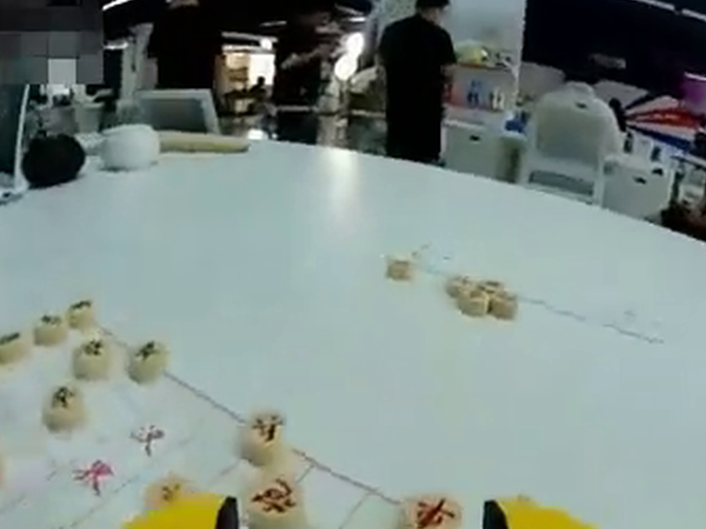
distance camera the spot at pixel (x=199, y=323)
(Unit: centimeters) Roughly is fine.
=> 31 centimeters
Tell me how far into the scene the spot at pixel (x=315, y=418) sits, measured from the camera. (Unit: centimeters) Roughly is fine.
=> 23 centimeters
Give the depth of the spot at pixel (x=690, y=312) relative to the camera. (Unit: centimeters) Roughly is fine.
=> 40 centimeters
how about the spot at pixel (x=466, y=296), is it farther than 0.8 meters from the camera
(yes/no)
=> no
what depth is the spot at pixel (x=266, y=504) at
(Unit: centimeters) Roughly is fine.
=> 16 centimeters
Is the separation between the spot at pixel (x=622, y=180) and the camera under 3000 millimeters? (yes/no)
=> yes
